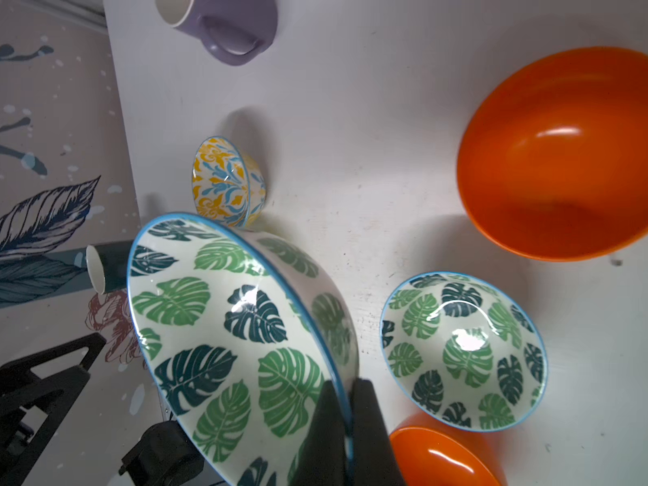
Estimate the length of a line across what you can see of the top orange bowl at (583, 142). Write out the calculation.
Actual span: about 11.1 cm
Edges: (535, 62), (626, 245)
Apparent span = sqrt((626 - 535)^2 + (245 - 62)^2) = 204 px
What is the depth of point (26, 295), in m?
0.515
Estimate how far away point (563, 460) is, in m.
0.230
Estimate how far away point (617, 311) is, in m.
0.198
